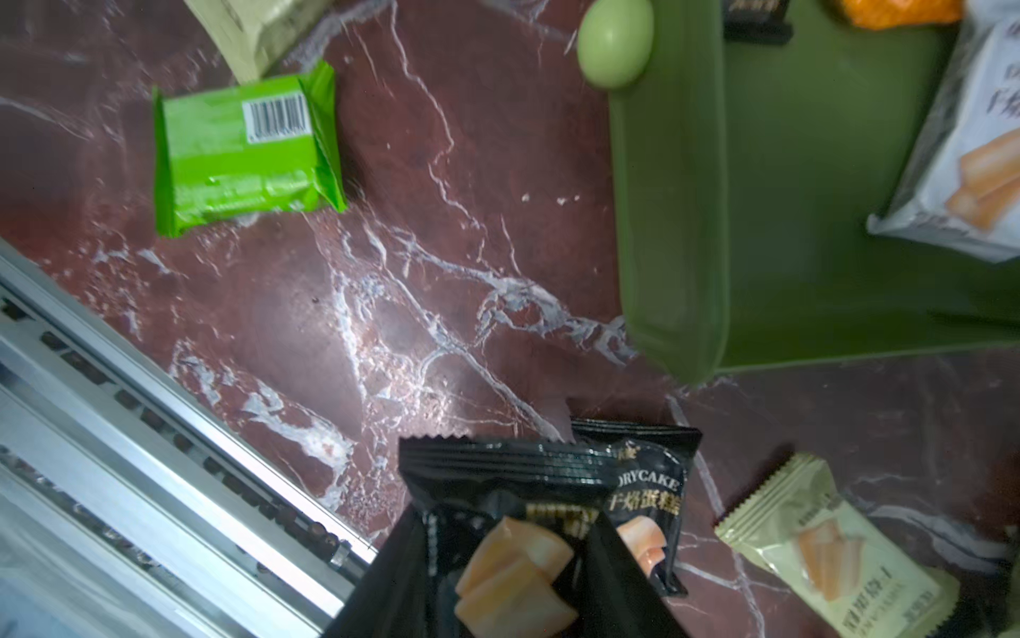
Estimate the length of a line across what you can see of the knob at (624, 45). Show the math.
Real span ≈ 2.4 cm
Opposite edges: (577, 45), (653, 45)
Span in the image = 653 − 577 = 76 px
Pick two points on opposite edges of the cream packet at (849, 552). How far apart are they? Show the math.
Real span ≈ 4.1 cm
Opposite edges: (805, 601), (873, 526)
Span in the image = √((873 − 805)² + (601 − 526)²) = 101 px
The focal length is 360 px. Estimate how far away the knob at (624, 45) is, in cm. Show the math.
Depth = focal length × real span ÷ span in the image = 360 × 2.4 ÷ 76 = 11.4 cm
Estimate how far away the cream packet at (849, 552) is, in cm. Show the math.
Depth = focal length × real span ÷ span in the image = 360 × 4.1 ÷ 101 = 14.6 cm
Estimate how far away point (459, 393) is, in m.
0.162
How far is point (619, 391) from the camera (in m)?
0.161
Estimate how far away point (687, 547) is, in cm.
16.7
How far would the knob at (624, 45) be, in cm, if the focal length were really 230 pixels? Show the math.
Depth = focal length × real span ÷ span in the image = 230 × 2.4 ÷ 76 = 7.3 cm
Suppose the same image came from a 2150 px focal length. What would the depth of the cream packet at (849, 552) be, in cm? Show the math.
Depth = focal length × real span ÷ span in the image = 2150 × 4.1 ÷ 101 = 87.3 cm
